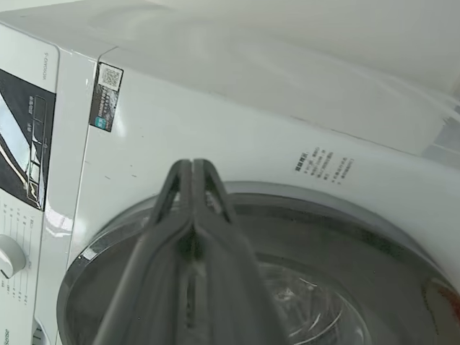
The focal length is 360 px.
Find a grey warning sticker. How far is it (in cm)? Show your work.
Location: (107, 82)
Edge pixels: (100, 128), (111, 65)
Apparent size = sqrt((111 - 100)^2 + (128 - 65)^2) = 64 px
True size: about 6.4 cm
Depth = focal length * true size / apparent size = 360 * 6.4 / 64 = 36.0 cm
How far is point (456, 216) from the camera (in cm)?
33.4
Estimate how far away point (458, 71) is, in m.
0.819
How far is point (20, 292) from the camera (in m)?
0.509
